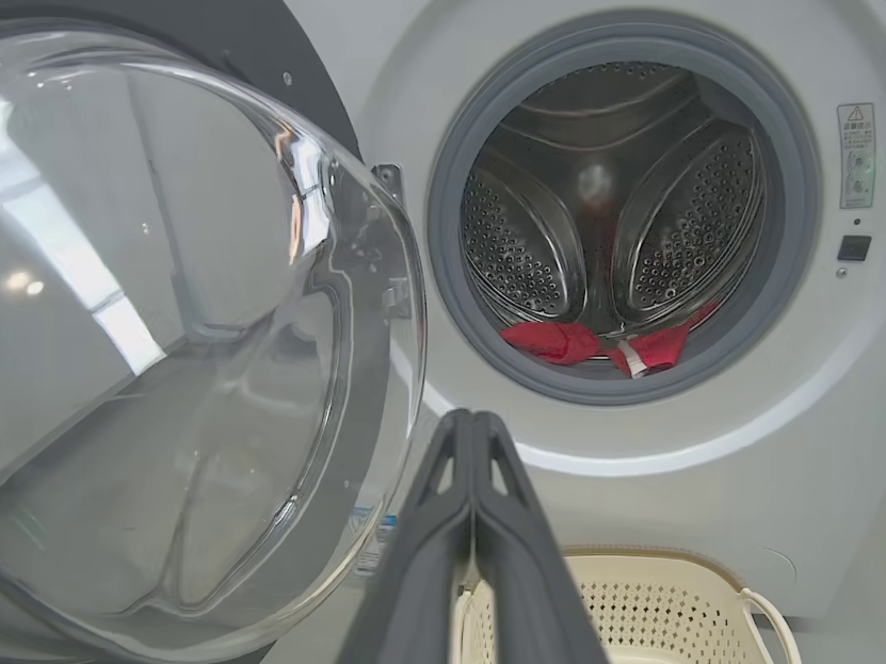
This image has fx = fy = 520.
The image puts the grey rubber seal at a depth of 15.2 inches.
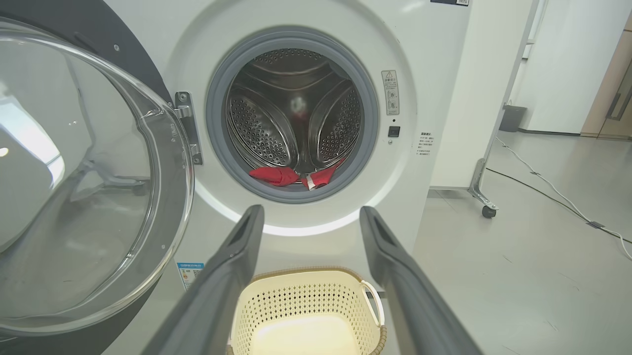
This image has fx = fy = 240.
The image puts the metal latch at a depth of 17.0 inches.
